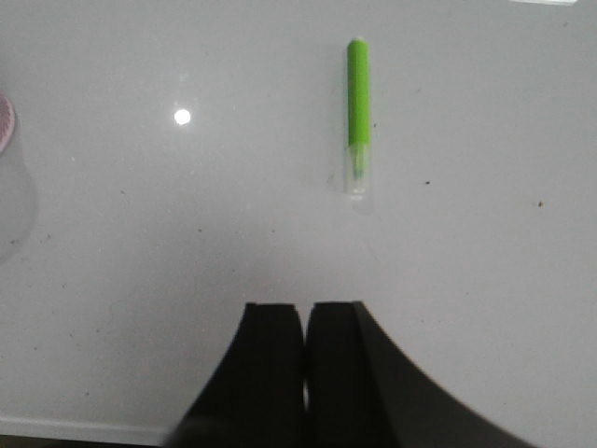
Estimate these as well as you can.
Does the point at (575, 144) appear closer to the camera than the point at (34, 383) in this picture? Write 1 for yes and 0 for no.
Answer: 0
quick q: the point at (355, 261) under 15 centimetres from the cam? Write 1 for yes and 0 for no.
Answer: 0
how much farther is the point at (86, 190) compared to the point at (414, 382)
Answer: 24.5 centimetres.
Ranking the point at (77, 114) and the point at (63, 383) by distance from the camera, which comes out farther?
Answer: The point at (77, 114).
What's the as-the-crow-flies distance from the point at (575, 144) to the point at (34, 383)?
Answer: 41.2 centimetres.
